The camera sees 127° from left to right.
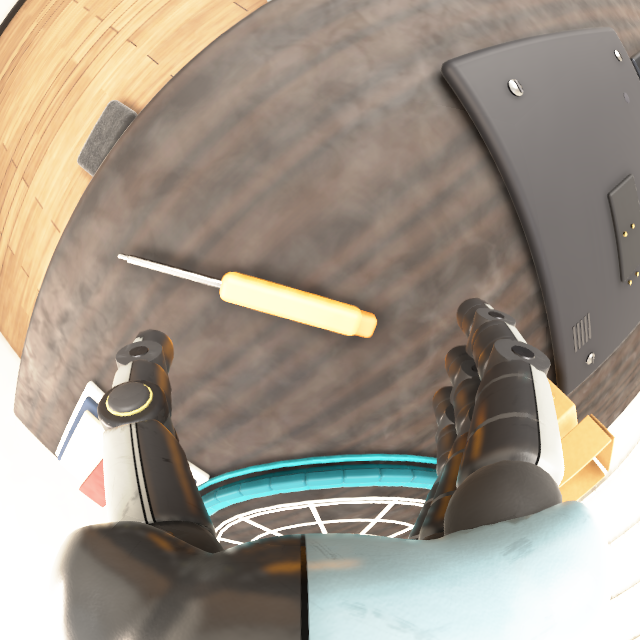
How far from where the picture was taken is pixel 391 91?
7.55 inches

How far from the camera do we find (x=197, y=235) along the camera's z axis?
23.8 centimetres

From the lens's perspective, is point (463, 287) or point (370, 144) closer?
point (370, 144)

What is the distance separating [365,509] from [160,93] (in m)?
0.62

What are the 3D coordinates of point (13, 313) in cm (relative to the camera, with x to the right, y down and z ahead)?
(-180.2, -3.8, 100.3)

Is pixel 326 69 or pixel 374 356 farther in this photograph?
pixel 374 356

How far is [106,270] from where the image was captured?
0.24 metres

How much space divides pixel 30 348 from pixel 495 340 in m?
0.54

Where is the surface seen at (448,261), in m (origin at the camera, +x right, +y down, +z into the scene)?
(0.123, -0.056, 0.254)

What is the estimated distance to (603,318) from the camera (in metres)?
0.26

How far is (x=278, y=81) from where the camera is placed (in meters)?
0.19

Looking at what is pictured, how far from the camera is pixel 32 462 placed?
2.839ft

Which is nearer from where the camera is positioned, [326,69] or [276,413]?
[326,69]

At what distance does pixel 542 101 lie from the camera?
0.539 ft

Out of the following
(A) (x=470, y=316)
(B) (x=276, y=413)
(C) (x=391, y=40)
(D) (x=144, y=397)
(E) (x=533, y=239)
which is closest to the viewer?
(D) (x=144, y=397)

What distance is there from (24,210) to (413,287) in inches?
67.44

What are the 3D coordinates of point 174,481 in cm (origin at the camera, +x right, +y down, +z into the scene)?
(-4.0, 4.5, 6.4)

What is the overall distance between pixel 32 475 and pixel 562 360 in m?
2.09

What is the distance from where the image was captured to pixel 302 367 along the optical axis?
294 millimetres

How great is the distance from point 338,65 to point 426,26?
0.11 meters

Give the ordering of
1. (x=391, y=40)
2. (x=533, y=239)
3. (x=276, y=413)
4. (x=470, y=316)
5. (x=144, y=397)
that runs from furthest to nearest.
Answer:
(x=276, y=413)
(x=533, y=239)
(x=391, y=40)
(x=470, y=316)
(x=144, y=397)

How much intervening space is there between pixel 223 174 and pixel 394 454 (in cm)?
37.7

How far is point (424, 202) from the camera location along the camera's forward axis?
0.23 metres
